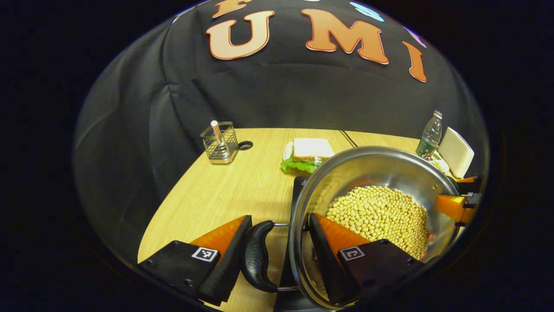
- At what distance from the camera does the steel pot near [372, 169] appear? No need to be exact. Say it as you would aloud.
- nineteen centimetres
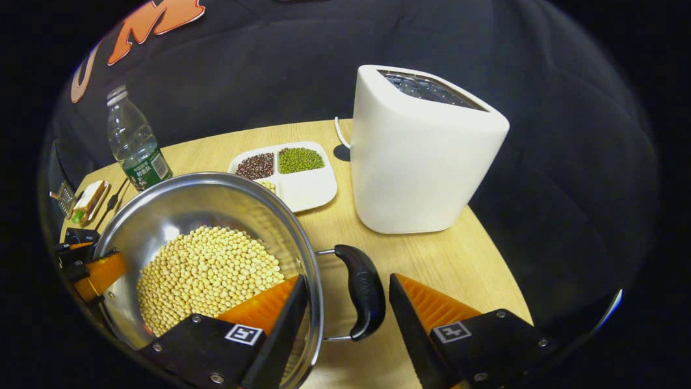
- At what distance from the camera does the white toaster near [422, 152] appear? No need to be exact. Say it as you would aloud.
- fourteen centimetres
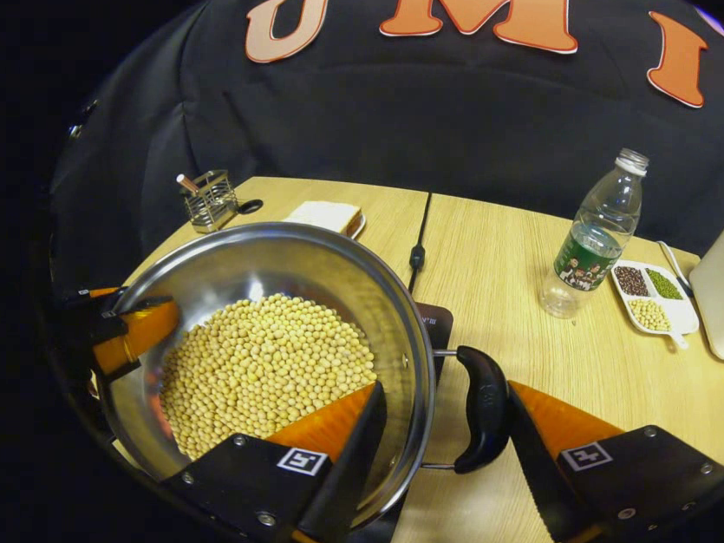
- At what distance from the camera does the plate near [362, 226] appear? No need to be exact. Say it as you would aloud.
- forty-one centimetres
